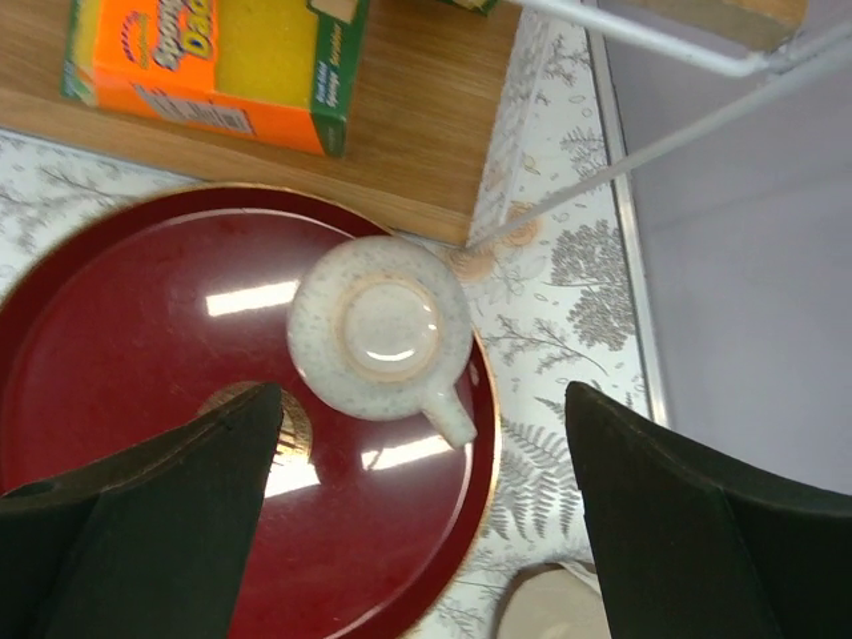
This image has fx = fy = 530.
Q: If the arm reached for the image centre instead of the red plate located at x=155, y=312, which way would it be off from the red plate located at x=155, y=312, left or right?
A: right
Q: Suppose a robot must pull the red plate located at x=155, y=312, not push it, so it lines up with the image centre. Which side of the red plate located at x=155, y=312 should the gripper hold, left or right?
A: right
